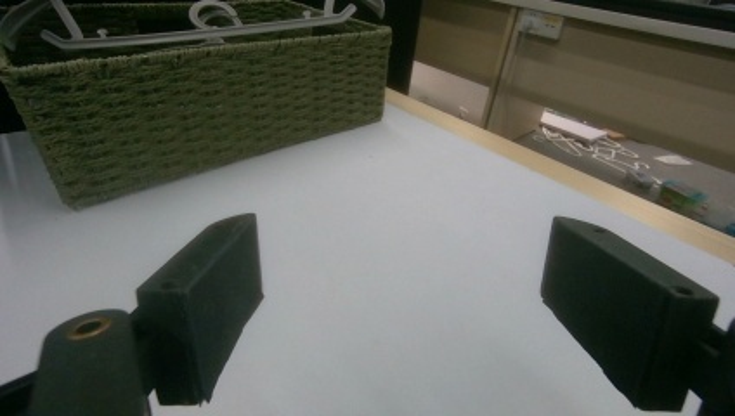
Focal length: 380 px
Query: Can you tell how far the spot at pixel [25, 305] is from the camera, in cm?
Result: About 24.4 centimeters.
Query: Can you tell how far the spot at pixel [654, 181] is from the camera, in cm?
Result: About 182.3 centimeters.
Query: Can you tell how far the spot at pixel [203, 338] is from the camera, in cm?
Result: About 7.0 centimeters.
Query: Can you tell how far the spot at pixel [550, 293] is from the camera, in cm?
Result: About 9.7 centimeters.
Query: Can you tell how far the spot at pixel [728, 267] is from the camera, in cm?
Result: About 32.4 centimeters.
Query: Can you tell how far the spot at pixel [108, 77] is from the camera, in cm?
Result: About 29.4 centimeters.
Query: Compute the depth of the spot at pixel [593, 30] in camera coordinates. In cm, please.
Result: 140.7 centimeters.
